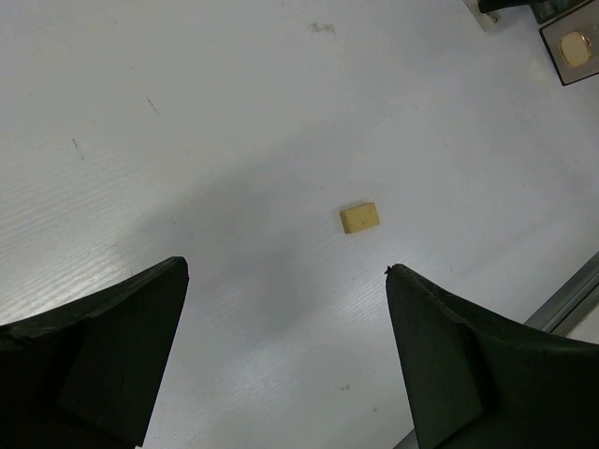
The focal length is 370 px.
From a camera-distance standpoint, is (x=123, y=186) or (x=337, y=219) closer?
(x=123, y=186)

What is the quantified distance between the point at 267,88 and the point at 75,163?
0.541 ft

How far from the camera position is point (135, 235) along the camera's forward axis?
281mm

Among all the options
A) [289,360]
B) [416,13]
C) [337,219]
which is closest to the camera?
[289,360]

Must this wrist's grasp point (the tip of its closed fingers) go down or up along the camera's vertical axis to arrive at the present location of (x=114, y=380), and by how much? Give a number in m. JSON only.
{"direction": "down", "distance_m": 0.023}

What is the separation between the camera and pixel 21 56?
0.852 feet

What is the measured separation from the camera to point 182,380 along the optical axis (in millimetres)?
288

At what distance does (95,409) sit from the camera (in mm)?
85

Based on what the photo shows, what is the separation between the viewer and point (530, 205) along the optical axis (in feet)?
1.414

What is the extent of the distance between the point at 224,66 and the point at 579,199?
18.04 inches

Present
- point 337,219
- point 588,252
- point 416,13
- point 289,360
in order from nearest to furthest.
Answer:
point 289,360, point 337,219, point 416,13, point 588,252

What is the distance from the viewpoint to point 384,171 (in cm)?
36.1

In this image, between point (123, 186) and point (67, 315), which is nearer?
point (67, 315)

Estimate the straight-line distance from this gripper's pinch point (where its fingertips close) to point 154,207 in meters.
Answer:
0.177

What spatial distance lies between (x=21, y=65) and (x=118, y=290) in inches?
9.88

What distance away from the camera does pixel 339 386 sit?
336 millimetres

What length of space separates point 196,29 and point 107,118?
105mm

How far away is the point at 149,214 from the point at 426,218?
26.3 centimetres

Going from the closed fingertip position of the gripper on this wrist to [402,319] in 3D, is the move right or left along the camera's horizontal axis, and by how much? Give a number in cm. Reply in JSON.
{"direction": "right", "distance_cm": 4.1}

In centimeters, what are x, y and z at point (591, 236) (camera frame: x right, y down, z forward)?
(37.5, 1.1, 46.7)

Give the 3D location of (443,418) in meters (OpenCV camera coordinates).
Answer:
(0.036, 0.047, 0.090)

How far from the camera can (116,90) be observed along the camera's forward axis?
28.0 cm

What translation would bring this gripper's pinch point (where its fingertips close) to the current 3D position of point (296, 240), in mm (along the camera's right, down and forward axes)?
(3, -5, 177)

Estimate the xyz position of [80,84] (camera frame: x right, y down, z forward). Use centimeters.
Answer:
(-16.3, -10.7, 27.2)

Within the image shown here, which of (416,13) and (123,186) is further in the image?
(416,13)

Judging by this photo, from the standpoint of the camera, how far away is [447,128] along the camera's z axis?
1.284 feet

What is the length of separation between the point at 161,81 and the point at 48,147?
97mm
